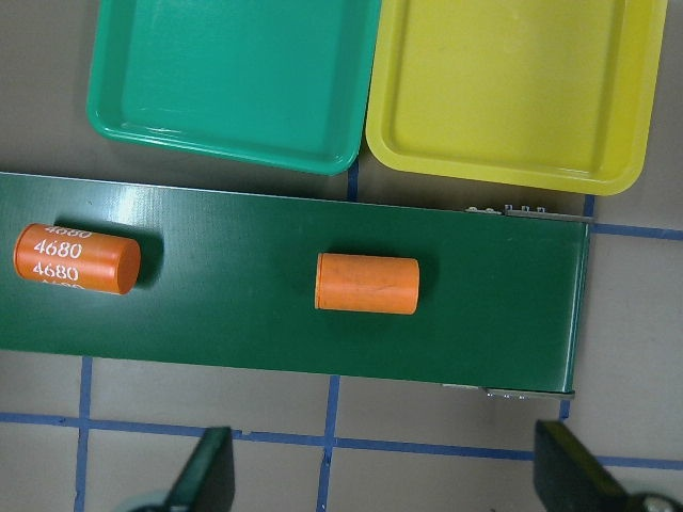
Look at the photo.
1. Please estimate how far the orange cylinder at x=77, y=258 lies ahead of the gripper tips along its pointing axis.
9.3in from the fingertips.
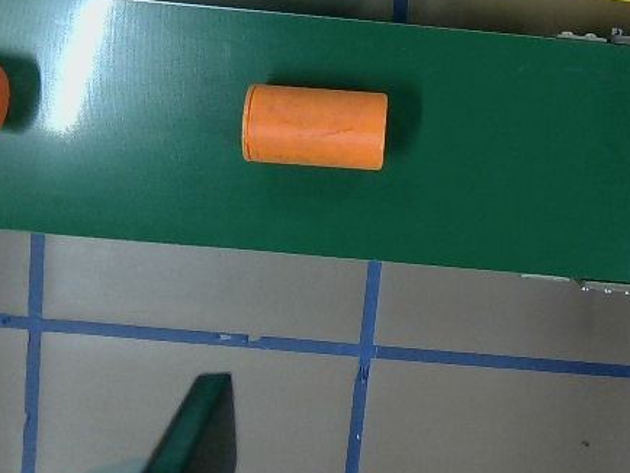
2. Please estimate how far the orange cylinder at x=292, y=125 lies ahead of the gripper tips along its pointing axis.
9.2in from the fingertips.
